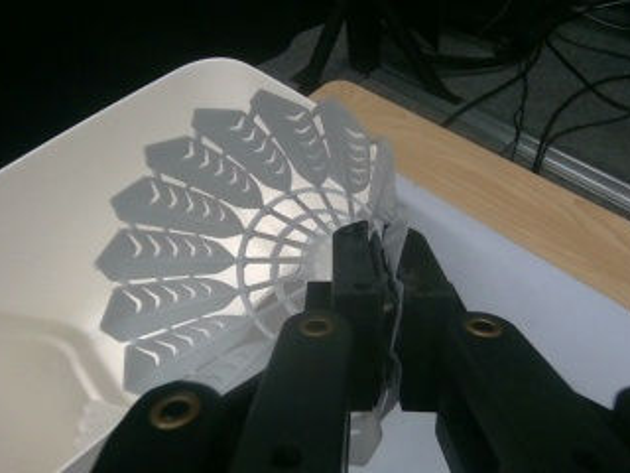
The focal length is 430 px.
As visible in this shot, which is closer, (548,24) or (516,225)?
(516,225)

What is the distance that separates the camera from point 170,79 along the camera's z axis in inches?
11.69

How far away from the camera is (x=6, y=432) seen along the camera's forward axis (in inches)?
10.02

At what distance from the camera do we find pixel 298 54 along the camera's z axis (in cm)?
149.7

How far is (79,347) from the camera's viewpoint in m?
0.350

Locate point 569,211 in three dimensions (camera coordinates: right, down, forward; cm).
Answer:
(23.5, -2.3, 38.3)

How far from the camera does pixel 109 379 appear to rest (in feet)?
1.089

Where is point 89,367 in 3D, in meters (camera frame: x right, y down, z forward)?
(-0.176, 0.103, 0.340)

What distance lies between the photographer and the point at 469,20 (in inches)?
52.97

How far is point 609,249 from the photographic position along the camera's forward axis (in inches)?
14.03

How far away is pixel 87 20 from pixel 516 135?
118.1 cm

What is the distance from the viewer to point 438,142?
456 millimetres

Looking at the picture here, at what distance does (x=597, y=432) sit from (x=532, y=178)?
0.413 metres

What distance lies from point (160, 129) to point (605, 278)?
1.219ft

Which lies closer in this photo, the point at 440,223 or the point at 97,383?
the point at 97,383

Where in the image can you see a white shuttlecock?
(241, 245)

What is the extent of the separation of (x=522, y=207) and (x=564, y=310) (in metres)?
0.116

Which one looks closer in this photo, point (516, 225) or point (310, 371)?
point (310, 371)
